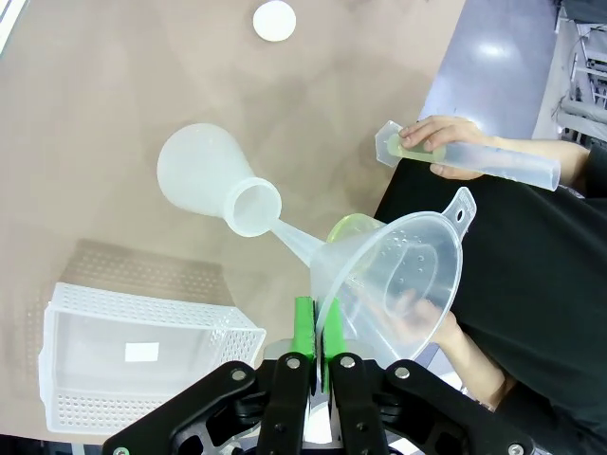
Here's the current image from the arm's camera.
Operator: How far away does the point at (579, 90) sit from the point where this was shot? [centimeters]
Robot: about 317.3 centimetres
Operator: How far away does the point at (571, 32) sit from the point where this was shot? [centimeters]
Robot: about 294.9 centimetres
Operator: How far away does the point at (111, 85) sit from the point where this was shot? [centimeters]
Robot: about 30.3 centimetres
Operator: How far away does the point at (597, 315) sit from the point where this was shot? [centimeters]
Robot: about 34.1 centimetres
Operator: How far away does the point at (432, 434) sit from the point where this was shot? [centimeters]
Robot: about 8.1 centimetres
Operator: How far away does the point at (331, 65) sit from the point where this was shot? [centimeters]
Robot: about 44.1 centimetres
